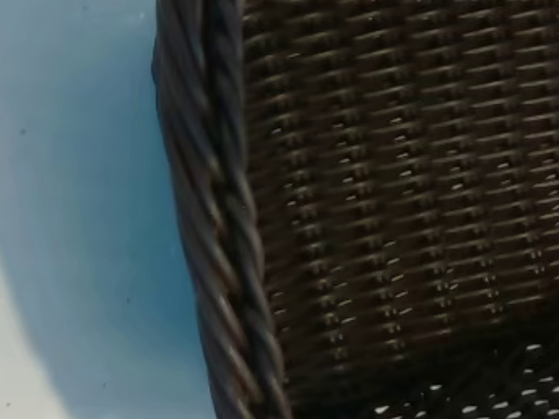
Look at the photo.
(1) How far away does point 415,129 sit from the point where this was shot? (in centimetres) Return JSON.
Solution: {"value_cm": 22.2}
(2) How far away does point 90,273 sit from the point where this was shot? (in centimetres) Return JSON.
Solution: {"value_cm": 20.9}
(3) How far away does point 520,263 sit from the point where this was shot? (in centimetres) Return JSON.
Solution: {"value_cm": 23.6}
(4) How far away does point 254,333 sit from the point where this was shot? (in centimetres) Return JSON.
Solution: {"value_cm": 14.7}
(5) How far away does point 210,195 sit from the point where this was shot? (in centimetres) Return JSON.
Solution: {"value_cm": 14.2}
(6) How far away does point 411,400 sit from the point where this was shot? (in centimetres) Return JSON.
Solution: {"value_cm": 22.3}
